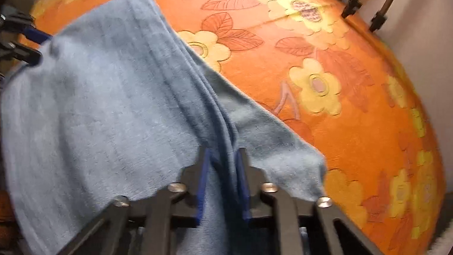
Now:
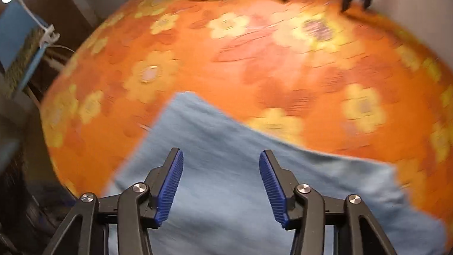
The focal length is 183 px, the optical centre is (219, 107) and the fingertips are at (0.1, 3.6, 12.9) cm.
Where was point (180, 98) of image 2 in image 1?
out of view
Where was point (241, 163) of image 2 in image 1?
[144, 54]
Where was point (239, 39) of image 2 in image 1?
out of view
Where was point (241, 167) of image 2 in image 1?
[142, 57]
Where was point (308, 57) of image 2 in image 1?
[279, 18]
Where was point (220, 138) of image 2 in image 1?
[142, 25]
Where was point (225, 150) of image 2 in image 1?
[137, 33]
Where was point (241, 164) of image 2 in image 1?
[143, 55]
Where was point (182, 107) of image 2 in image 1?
out of view
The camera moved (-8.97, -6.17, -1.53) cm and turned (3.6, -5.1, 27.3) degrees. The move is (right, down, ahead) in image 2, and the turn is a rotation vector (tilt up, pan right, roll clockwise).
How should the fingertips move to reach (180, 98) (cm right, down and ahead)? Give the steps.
In image 1: out of view, so can't triangulate
Depth by eye ≈ 21.4 cm
Right of the camera = (x − centre x) × depth / focal length = (180 − 219) × 21.4 / 183 = -4.6 cm
Down from the camera = (y − centre y) × depth / focal length = (98 − 107) × 21.4 / 183 = -1.1 cm
From the fingertips = (right, down, depth) − fingertips = (-4.6, -1.1, 21.4) − (0.1, 3.6, 12.9) = (-4.7, -4.7, 8.5) cm
If I closed now, would that point be between the fingertips? no
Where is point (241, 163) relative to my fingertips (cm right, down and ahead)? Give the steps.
In image 1: (144, 54)
Lens distortion: too large to triangulate
Depth by eye ≈ 16.5 cm
Right of the camera ≈ 2.1 cm
Down from the camera ≈ 5.3 cm
From the fingertips = (right, down, depth) − fingertips = (2.1, 5.3, 16.5) − (0.1, 3.6, 12.9) = (2.0, 1.7, 3.6) cm
If I closed now, would that point be between the fingertips? no
